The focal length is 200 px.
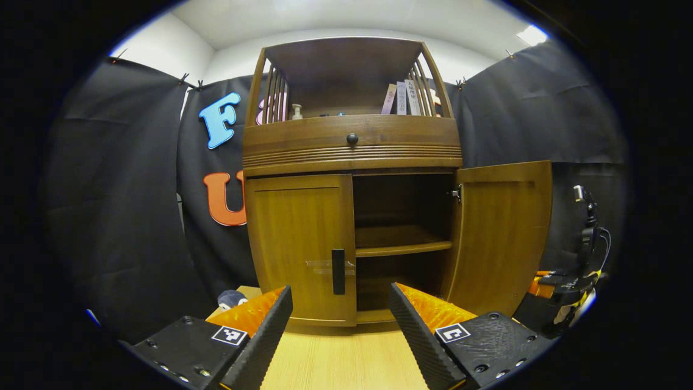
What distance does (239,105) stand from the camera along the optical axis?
775mm

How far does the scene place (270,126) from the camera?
1.352 feet

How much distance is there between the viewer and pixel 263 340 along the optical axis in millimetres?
65

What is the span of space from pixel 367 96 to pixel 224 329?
0.906 metres

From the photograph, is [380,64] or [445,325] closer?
[445,325]

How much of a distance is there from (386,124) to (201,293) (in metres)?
1.122

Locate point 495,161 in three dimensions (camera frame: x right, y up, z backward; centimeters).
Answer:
(85.4, 23.0, -86.5)

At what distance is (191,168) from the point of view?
2.386 feet

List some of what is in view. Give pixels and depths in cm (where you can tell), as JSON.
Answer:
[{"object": "glossy brown wooden shoe cabinet", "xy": [351, 146], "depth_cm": 41.5}, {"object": "dark vertical handle", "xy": [338, 271], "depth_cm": 42.2}, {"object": "pale table", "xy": [346, 370]}]

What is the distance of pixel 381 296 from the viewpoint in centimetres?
60.5

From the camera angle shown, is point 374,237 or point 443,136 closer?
point 443,136

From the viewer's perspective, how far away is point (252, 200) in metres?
0.418

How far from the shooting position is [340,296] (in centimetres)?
43.1

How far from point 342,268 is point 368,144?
1.064 feet

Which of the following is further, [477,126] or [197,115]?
[477,126]

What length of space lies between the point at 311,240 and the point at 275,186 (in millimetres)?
161

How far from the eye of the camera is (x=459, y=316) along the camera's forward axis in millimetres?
78

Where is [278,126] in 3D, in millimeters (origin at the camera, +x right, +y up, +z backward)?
(-158, 185, -413)
